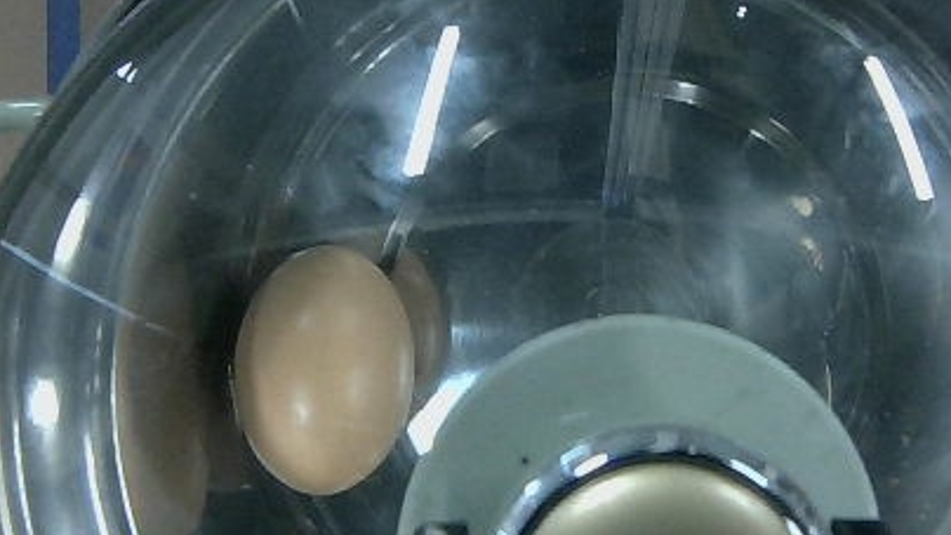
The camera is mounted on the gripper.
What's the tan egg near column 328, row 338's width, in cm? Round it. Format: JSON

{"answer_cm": 4}

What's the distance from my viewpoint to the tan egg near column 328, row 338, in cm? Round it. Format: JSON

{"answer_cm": 25}

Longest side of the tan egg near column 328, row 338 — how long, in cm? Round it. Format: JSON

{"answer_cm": 6}

